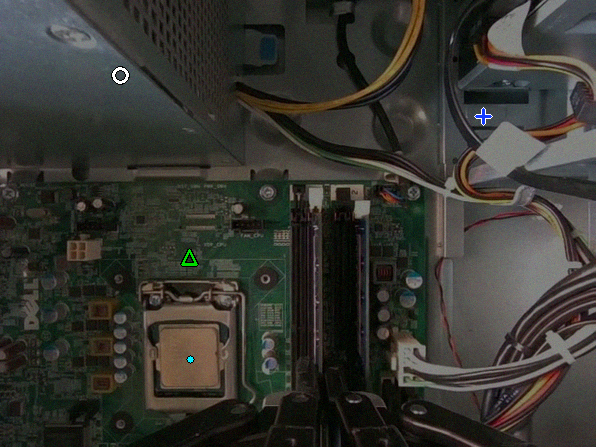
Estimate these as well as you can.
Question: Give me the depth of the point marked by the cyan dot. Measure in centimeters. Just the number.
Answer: 18

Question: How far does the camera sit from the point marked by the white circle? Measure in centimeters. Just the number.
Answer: 7

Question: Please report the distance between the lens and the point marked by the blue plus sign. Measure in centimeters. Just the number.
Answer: 19

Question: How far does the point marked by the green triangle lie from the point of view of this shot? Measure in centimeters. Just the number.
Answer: 19

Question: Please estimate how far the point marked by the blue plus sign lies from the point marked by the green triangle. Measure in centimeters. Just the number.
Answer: 17

